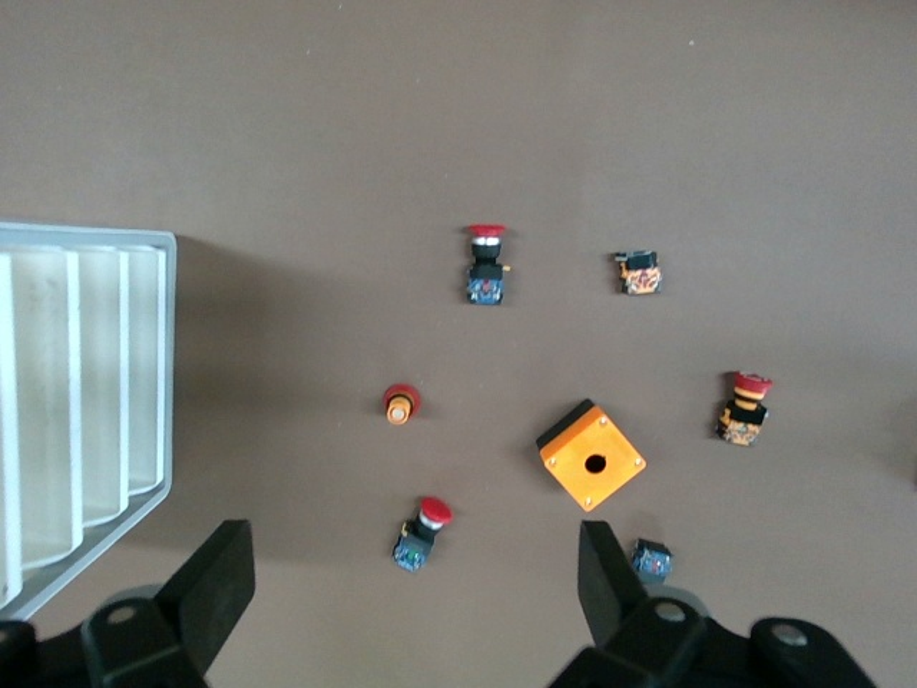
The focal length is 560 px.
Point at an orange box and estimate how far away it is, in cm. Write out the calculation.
Position in the image: (591, 457)
Edges: (560, 421), (617, 490)
Size in the image = √((617 - 560)² + (490 - 421)²) = 89 px
Real size ≈ 9.0 cm
Depth = focal length × real size / size in the image = 560 × 9.0 / 89 = 56.6 cm
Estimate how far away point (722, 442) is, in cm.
62.1
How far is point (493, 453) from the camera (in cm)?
61.6
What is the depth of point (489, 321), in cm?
58.9
